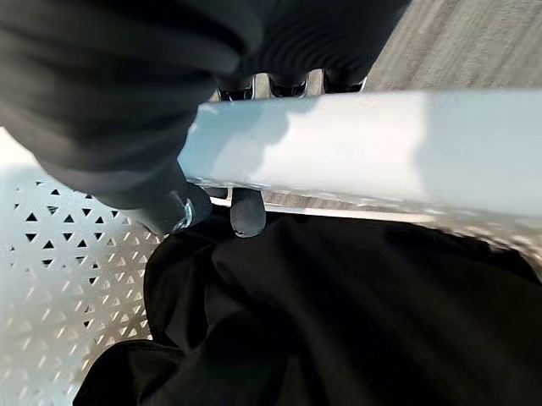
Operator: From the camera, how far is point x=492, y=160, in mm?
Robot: 61
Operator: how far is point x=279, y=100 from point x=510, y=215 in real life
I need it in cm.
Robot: 6.7
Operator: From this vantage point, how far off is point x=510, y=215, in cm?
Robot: 6.8
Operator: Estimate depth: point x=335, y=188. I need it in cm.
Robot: 8.2
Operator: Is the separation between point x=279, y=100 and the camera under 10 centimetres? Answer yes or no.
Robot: yes
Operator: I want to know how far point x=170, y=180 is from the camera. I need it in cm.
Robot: 7.1
